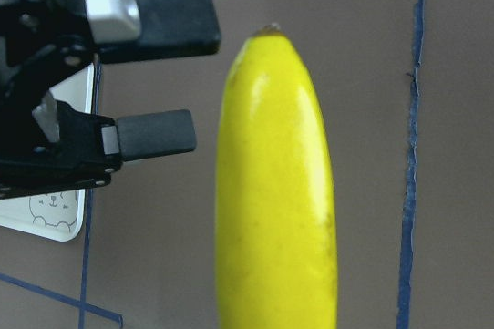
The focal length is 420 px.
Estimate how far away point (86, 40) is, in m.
0.155
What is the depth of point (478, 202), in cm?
33.1
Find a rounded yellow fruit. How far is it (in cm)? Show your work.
Location: (274, 205)
Edges: (216, 197), (333, 197)
Span in the image = 333 - 216 = 117 px
True span ≈ 3.5 cm
Depth = focal length · true span / span in the image = 420 · 3.5 / 117 = 12.6 cm
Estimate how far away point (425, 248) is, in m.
0.349
